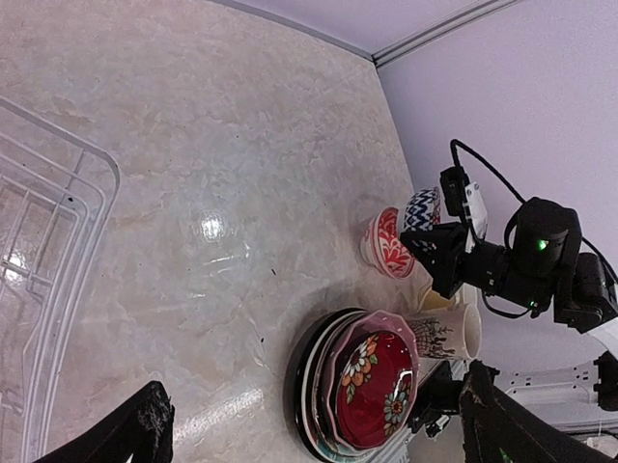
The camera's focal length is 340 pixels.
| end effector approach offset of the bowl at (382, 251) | 36.5cm |
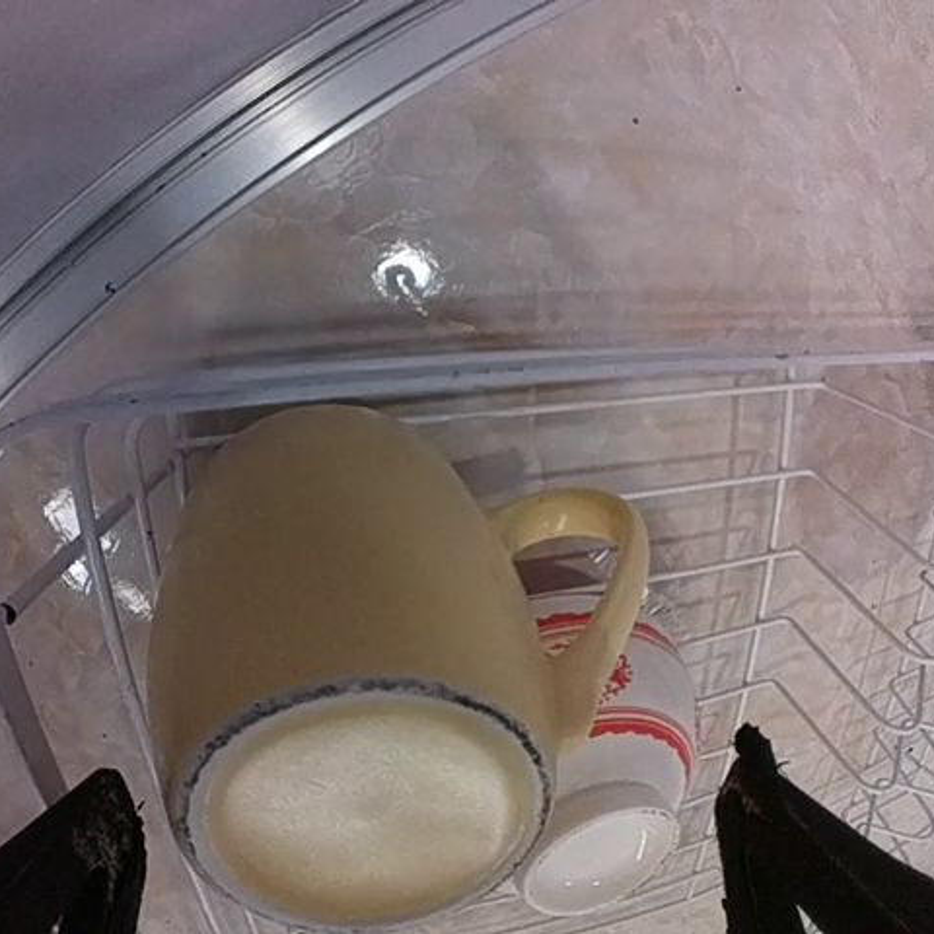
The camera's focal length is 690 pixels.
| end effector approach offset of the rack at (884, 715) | 15.6cm |
